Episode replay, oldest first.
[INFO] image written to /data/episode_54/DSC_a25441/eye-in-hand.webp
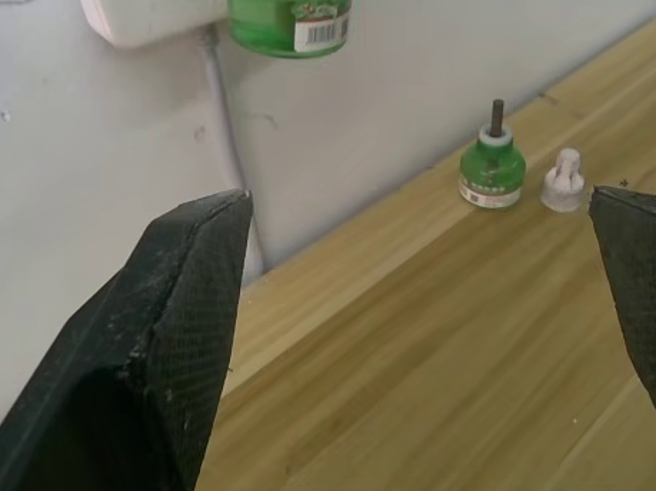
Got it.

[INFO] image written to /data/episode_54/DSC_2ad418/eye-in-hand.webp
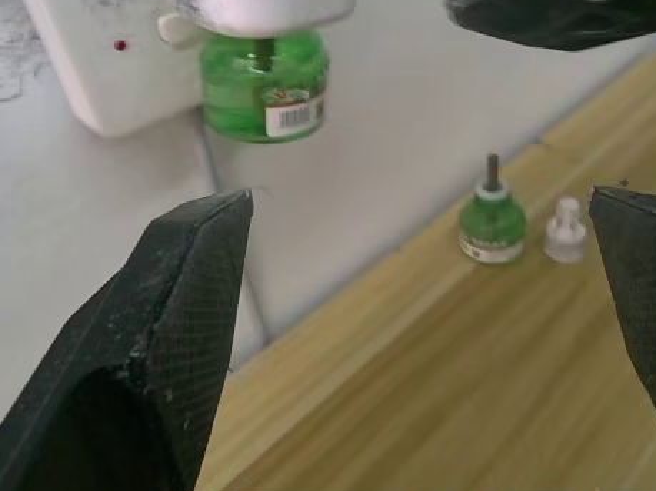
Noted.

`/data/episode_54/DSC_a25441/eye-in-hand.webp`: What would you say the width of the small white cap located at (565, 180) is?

2.6 cm.

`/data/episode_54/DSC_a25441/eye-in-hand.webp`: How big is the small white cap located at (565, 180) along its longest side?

4.2 cm.

